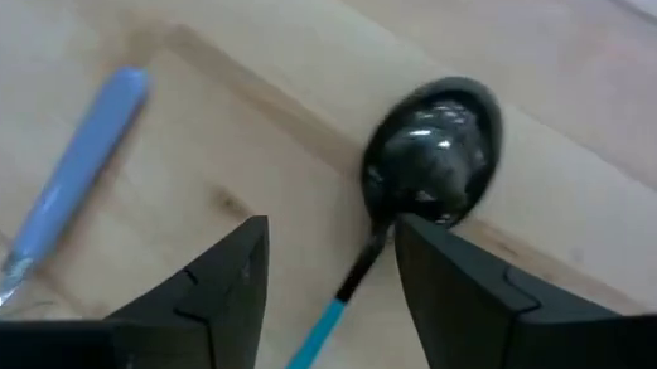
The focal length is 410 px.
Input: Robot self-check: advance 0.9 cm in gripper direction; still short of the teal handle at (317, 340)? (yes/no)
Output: yes
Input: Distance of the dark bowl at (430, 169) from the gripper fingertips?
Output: Around 4.8 cm to the dark bowl at (430, 169).
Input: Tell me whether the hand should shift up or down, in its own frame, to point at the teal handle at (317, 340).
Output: Go down.
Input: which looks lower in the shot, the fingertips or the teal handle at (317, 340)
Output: The teal handle at (317, 340) is lower in the shot.
